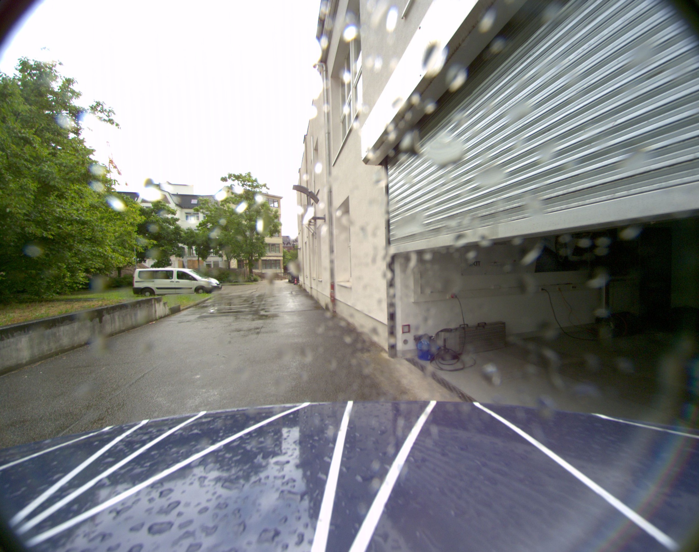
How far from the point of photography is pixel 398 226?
3.40 meters

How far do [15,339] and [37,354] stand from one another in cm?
50

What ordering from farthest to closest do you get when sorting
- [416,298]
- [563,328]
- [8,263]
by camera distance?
[8,263]
[563,328]
[416,298]

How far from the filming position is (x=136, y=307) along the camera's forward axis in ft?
23.7

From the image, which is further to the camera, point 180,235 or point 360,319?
point 180,235

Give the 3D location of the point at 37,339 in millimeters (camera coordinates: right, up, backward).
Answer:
(-5496, -1057, -4299)

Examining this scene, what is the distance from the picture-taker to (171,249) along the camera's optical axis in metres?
28.4

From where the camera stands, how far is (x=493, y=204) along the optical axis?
186 centimetres

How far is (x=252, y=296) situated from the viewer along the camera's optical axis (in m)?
15.4

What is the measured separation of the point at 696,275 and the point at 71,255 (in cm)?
1687

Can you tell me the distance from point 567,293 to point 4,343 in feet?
31.8

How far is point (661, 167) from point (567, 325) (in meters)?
5.11

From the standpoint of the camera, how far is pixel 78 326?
5.18 m

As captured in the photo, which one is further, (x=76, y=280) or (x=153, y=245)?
(x=153, y=245)

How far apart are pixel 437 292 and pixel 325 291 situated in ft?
18.1

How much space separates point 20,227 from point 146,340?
12.8ft

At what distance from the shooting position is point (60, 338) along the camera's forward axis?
4.75 m

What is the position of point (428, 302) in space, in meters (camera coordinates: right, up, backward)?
(1.29, -0.40, -4.05)

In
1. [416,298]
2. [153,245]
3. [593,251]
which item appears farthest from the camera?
[153,245]

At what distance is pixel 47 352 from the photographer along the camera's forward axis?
4459mm

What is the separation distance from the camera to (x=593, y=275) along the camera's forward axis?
4.74m

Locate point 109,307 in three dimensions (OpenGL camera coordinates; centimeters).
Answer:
(-674, -80, -686)
